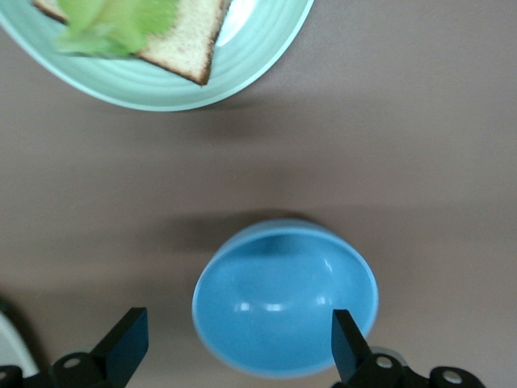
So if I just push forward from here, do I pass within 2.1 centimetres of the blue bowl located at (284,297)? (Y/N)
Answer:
N
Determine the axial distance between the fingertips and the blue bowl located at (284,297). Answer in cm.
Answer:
10.7 centimetres
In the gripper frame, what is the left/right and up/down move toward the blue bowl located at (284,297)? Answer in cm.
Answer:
3.1 centimetres right / 3.5 centimetres down
